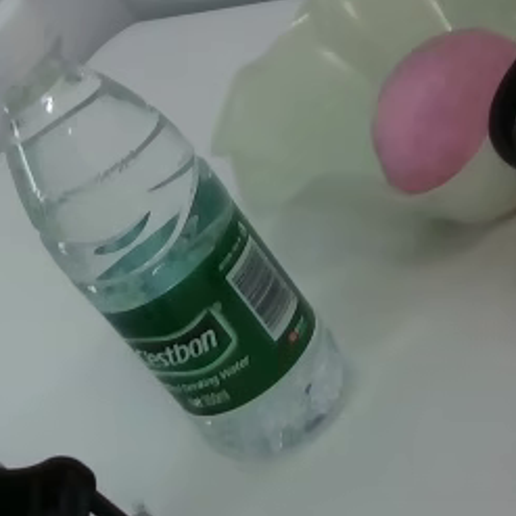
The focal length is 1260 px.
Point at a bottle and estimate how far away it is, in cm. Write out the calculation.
Position in the image: (132, 212)
Endpoints: (76, 283), (210, 170)
Span in the image = √((210 - 76)² + (283 - 170)²) = 175 px
Actual span ≈ 5.7 cm
Depth = focal length · actual span / span in the image = 1260 · 5.7 / 175 = 41.0 cm
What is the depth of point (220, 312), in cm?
41.3
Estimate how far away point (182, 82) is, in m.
0.778
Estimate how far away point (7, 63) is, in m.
0.375
